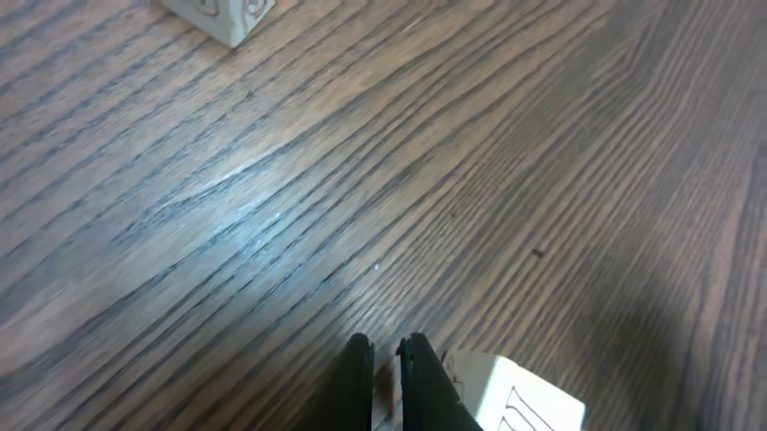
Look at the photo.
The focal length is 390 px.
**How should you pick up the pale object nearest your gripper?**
Open your fingers, line them up with two opposite sides, and close gently so it doesn't slip or tip.

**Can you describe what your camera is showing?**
Your dark gripper tips are over a brown wood-grain surface, with one pale marked block close beside them and part of another at the top left edge.

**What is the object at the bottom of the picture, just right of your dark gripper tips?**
A white block with dark line markings

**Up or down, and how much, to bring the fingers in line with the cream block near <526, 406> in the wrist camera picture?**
10 mm down

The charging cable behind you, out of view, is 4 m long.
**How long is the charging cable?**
4 m

